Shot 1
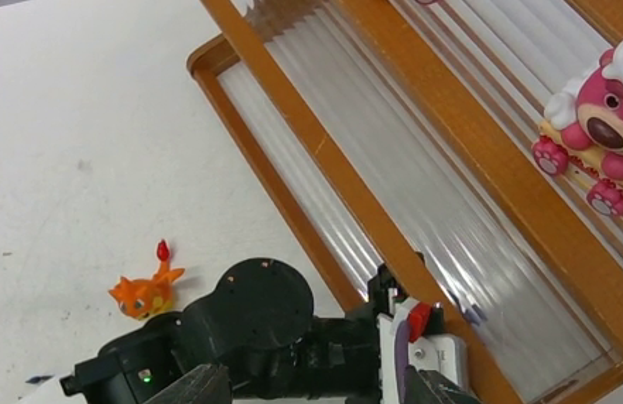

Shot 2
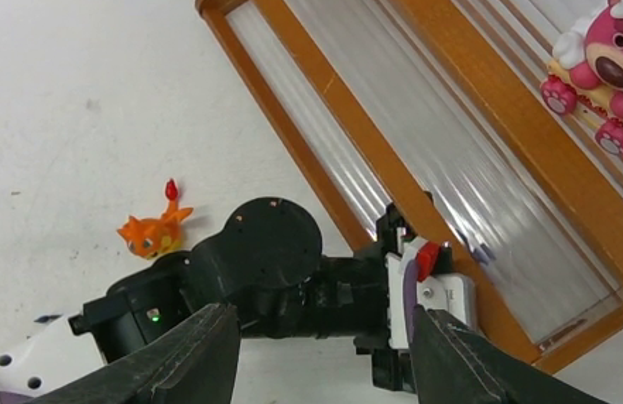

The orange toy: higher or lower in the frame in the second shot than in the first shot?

higher

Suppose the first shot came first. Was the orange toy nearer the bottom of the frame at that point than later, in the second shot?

yes

